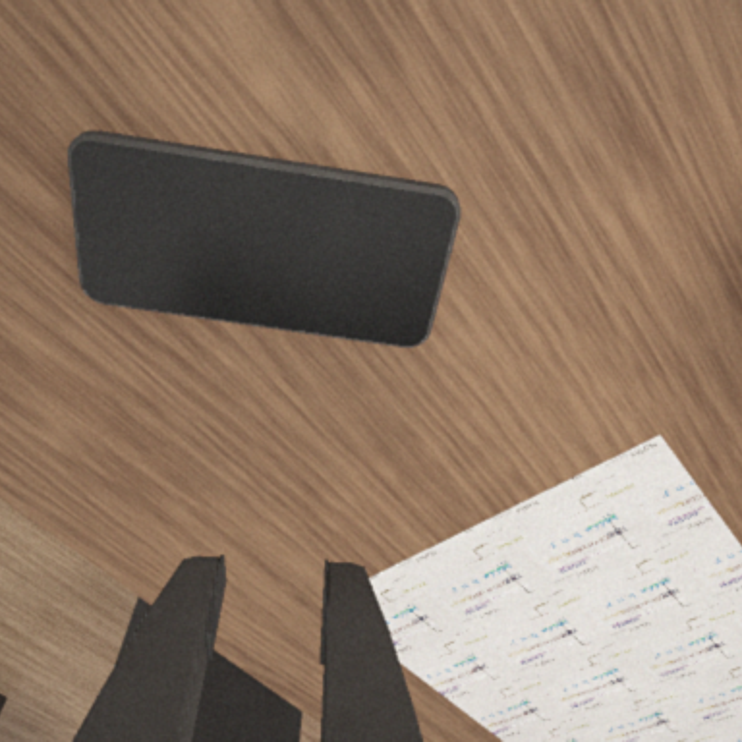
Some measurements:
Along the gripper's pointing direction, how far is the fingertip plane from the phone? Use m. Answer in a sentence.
Along where the gripper points, the separation between its tips and the phone is 0.151 m.
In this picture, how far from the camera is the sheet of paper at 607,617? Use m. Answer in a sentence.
The sheet of paper is at a depth of 0.395 m.
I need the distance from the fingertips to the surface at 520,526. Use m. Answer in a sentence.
Right now, the surface at 520,526 is 0.245 m from the gripper tips.
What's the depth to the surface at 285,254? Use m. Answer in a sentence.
In this image, the depth of the surface at 285,254 is roughly 0.260 m.
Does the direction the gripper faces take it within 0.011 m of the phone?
No
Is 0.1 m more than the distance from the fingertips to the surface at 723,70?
No
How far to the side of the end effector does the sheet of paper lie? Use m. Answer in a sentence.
The left/right gap between the gripper fingers and the sheet of paper measures 0.165 m right.
